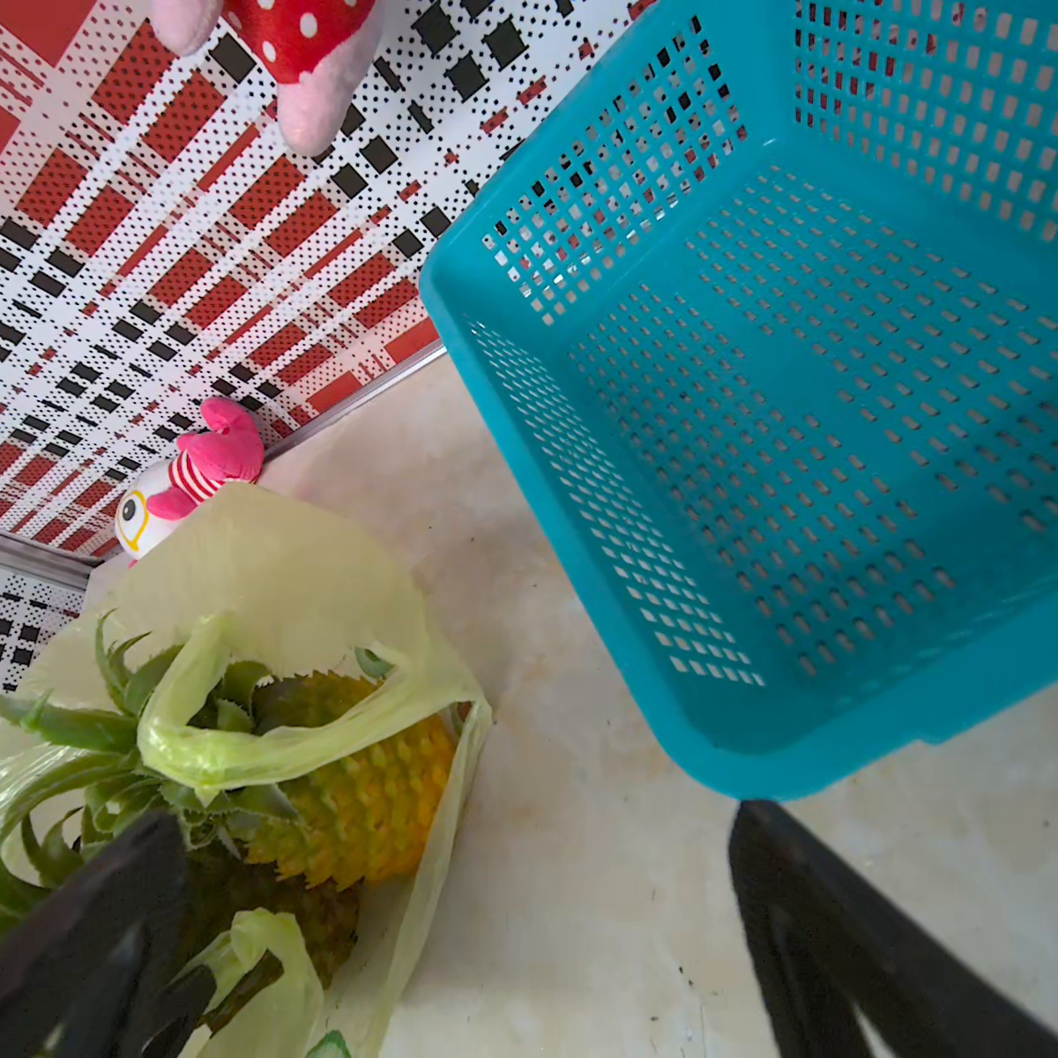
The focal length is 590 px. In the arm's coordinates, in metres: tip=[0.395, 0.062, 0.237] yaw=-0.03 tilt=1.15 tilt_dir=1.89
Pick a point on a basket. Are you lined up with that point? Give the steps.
Basket: pixel (860, 306)
Spot straight below the gripper: (780, 903)
Gap right in the picture: about 0.111 m
Gap up in the picture: about 0.250 m
Picture right, in the arm's axes = (cos(yaw), sin(yaw)) = (cos(-0.03), sin(-0.03)) = (1.000, -0.030)
Picture up, in the arm's axes = (-sin(yaw), cos(yaw)) = (0.030, 1.000)
Move = gap right * picture right + gap up * picture up = 0.111 * (1.000, -0.030) + 0.250 * (0.030, 1.000) = (0.118, 0.247) m
New position = tip + move = (0.395, 0.062) + (0.118, 0.247) = (0.513, 0.309) m
Distance to move = sqrt(0.118^2 + 0.247^2) = 0.274 m
Lined up (within 0.02 m)? 0.274 >= 0.02, so no
